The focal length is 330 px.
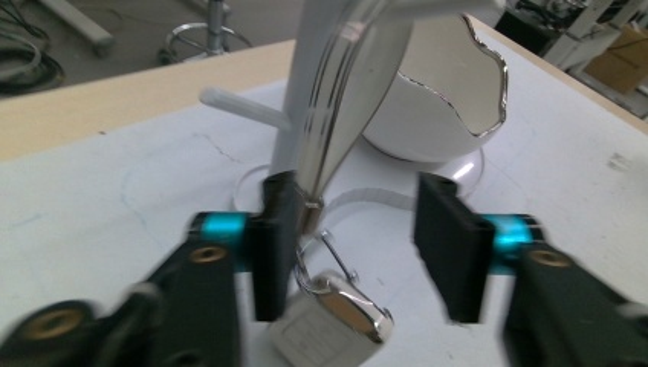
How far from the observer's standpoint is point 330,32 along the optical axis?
114 millimetres

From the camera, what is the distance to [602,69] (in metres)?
2.38

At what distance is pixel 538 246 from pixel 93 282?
19.1 centimetres

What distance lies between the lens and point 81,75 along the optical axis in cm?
113.1

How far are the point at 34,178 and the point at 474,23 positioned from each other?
0.69m

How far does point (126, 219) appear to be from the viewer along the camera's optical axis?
19.1 centimetres

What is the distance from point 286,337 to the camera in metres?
0.15

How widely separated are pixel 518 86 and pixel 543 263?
1.584ft

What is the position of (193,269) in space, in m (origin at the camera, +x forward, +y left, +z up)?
(0.059, 0.023, -0.015)

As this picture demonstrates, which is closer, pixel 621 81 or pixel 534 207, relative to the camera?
pixel 534 207

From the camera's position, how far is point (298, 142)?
161 mm

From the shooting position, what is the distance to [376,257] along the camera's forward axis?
0.725ft

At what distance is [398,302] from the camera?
8.06 inches

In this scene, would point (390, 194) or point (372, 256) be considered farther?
point (390, 194)

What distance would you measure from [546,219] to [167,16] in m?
1.69

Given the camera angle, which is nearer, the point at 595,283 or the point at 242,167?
the point at 595,283

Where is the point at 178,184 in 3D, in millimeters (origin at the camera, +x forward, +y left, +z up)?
(214, 95, 0)

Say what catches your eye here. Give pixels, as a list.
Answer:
- leather strap (344, 115)
- silver padlock (336, 324)
